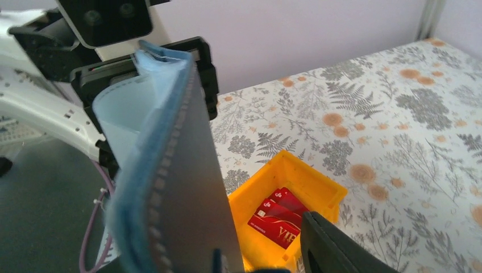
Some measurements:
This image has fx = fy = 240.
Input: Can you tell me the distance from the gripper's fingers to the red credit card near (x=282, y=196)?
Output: I estimate 323 millimetres.
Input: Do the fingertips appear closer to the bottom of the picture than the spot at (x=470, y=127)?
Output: Yes.
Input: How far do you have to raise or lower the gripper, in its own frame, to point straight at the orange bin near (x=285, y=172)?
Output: The TCP, moving up or down in the gripper's frame to center on the orange bin near (x=285, y=172), needs to go 156 millimetres down.
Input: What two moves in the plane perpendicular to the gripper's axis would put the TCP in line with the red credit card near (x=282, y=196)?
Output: Go 58 millimetres to the right and 189 millimetres down.
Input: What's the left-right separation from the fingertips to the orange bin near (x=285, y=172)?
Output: About 64 millimetres to the right, I think.
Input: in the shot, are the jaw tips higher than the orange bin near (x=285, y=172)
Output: No.
